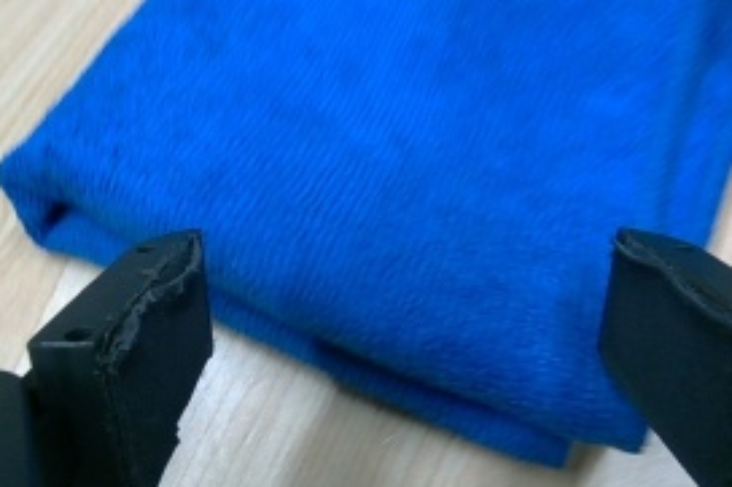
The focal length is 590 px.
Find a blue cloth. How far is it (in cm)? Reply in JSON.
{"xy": [410, 122], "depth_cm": 14.3}
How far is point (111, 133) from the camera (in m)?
0.143
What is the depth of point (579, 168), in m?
0.134
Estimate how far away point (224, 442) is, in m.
0.126
